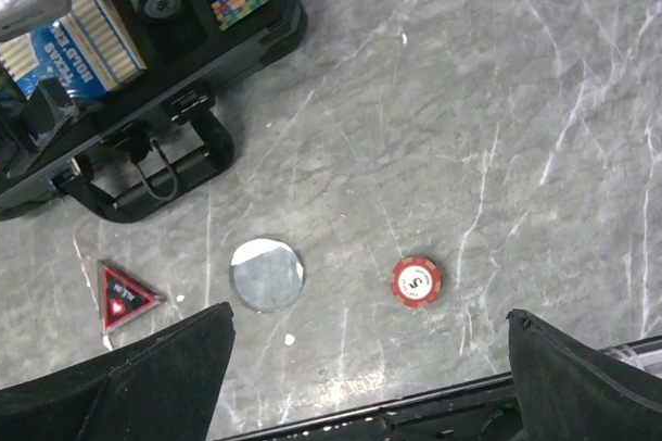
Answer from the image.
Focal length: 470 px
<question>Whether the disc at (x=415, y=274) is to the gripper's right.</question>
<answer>Yes</answer>
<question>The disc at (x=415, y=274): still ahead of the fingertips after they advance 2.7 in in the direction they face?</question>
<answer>Yes</answer>
